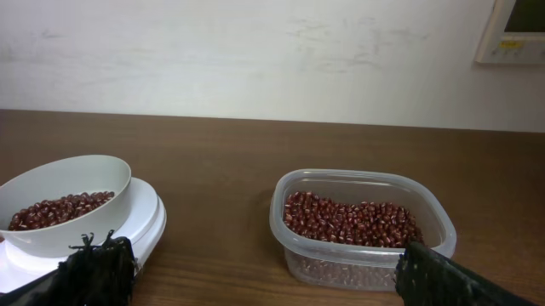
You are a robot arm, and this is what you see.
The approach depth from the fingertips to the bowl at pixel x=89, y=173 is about 21 centimetres.
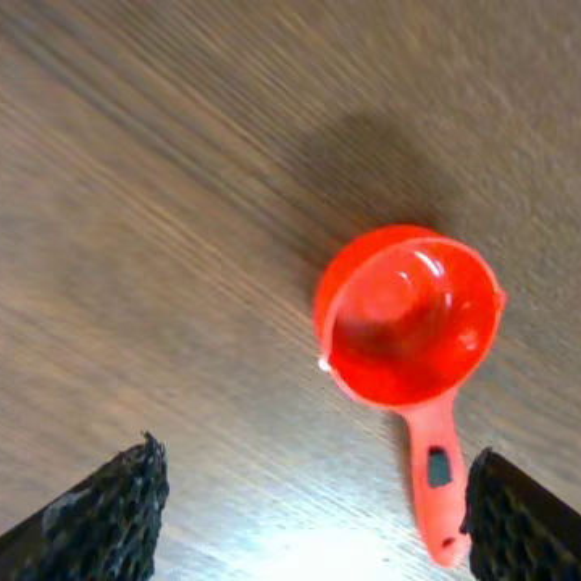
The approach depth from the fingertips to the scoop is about 9 centimetres.
